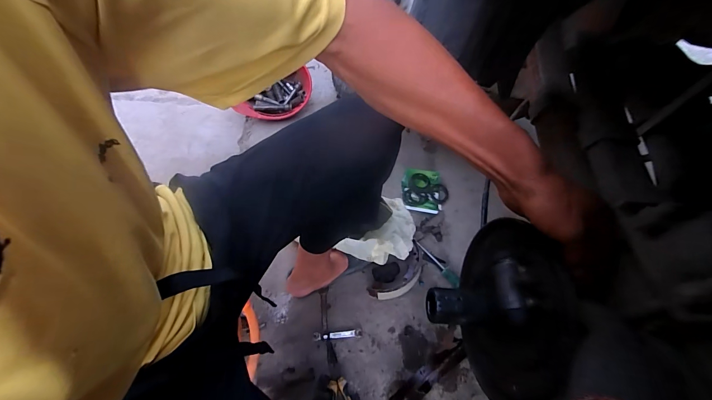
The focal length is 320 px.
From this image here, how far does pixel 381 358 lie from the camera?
0.758 m

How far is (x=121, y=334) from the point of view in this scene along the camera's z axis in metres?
0.262

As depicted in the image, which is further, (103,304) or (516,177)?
(516,177)

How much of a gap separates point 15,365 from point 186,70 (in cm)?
21.7

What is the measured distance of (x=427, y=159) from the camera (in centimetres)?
110.2

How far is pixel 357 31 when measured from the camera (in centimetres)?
29.0

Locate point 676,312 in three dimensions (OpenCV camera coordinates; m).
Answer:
(0.265, 0.093, 0.266)

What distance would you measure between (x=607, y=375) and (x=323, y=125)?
0.443m

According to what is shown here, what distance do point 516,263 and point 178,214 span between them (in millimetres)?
448

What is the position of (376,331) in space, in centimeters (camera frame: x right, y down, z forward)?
(5.1, 32.0, 78.6)

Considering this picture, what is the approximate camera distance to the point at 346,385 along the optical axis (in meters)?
0.703

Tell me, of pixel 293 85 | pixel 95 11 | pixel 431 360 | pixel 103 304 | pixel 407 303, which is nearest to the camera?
pixel 95 11

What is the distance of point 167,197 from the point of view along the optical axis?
469 mm

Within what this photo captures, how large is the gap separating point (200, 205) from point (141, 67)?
28.2cm

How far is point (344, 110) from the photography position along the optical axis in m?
0.520

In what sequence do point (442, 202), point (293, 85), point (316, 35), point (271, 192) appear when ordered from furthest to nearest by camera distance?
point (293, 85) → point (442, 202) → point (271, 192) → point (316, 35)

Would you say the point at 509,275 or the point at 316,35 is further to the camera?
the point at 509,275

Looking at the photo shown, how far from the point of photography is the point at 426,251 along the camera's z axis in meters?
0.903

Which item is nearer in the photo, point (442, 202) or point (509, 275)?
point (509, 275)

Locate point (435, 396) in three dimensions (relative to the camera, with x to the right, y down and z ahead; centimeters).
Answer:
(17.8, 44.1, 72.0)

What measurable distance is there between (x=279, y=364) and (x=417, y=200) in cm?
57.7

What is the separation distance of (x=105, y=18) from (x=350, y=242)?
656 millimetres

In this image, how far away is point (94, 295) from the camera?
0.710ft
